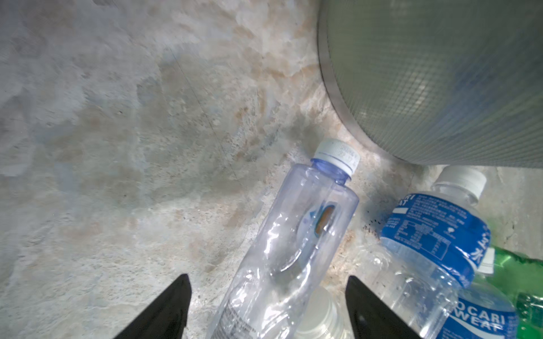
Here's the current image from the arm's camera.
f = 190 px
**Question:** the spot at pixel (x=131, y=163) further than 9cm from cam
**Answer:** yes

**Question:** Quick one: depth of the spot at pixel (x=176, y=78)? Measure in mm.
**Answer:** 149mm

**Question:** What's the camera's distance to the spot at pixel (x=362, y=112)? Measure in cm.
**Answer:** 15.3cm

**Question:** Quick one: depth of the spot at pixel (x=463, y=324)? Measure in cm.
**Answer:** 15.6cm

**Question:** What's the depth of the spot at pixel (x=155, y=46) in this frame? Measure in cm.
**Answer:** 14.5cm

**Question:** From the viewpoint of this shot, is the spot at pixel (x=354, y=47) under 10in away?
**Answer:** yes

